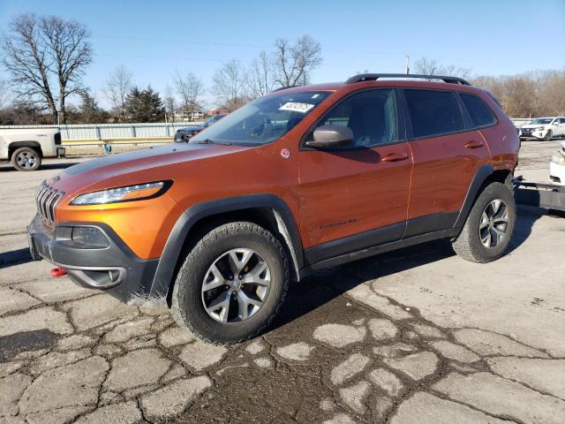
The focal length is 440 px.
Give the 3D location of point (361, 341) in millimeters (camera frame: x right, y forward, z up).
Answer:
(541, 2984, -886)

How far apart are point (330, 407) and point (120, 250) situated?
1478mm

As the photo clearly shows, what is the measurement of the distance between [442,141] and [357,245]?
134 centimetres

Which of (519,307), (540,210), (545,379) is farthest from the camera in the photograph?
(540,210)

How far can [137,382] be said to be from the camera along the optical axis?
8.38 ft

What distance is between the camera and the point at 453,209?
4.12 m

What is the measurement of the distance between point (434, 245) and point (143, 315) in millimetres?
3488

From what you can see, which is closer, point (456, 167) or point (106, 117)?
point (456, 167)

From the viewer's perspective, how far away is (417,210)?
3832 millimetres

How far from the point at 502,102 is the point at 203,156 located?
6582 centimetres

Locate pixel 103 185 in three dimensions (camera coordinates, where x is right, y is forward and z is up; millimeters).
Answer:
(-1088, 2650, 158)

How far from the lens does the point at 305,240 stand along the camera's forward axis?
125 inches

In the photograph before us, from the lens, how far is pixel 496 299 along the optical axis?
3.66 metres

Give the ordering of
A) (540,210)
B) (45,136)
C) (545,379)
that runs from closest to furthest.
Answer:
(545,379) < (540,210) < (45,136)

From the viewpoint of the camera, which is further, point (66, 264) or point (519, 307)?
point (519, 307)

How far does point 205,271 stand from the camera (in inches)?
109

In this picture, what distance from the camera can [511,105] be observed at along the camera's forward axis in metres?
59.9

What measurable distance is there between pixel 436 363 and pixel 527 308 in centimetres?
129

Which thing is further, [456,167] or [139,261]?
[456,167]

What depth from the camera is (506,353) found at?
111 inches

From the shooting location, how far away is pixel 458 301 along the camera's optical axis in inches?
142

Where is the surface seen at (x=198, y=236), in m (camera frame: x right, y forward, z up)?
(-0.55, 2.82, -0.16)

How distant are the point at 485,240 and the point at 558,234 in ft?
6.31
